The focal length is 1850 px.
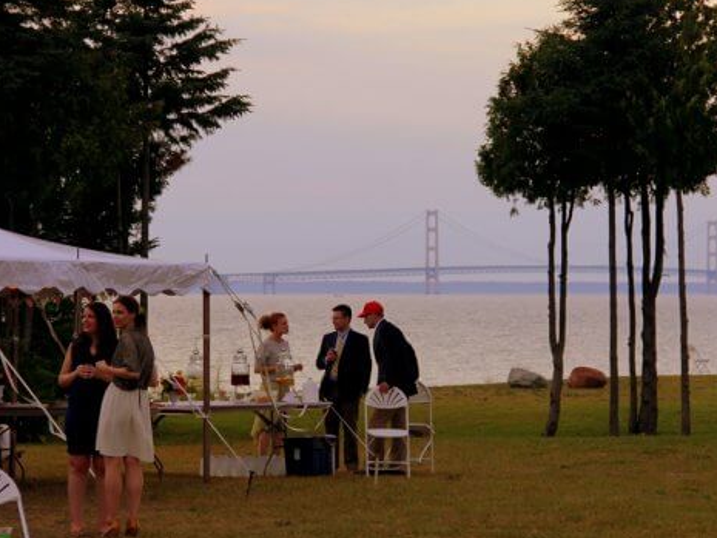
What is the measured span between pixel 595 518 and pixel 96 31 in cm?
2320

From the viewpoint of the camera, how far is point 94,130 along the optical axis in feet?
106

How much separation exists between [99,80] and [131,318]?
18.3m

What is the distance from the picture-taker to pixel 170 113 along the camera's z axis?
38.3 meters

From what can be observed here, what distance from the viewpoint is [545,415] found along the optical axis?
36.5 m

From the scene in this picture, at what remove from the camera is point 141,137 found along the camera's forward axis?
34705 millimetres

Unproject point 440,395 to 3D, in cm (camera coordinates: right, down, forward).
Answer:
(191, 296, 4340)

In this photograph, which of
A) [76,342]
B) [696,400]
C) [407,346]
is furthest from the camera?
[696,400]

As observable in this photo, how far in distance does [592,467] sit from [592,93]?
9.72 m

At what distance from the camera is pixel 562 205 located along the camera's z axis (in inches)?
1235

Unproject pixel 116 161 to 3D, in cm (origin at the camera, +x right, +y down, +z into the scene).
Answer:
(-429, -191, 3287)

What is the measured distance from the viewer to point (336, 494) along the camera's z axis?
18158 millimetres

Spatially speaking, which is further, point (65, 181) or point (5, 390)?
point (65, 181)

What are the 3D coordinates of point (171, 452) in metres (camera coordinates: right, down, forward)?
(-2.60, 2.56, 25.85)

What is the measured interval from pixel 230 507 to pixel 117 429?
2802 millimetres

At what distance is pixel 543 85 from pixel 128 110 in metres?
8.49

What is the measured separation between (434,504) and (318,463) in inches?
136

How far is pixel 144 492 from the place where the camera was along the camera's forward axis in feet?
61.0

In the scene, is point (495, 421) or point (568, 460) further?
point (495, 421)

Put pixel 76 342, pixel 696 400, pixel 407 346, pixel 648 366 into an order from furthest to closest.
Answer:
pixel 696 400
pixel 648 366
pixel 407 346
pixel 76 342

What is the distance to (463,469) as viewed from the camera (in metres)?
21.2

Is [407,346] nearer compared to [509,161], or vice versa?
[407,346]

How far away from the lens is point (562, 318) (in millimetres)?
31504
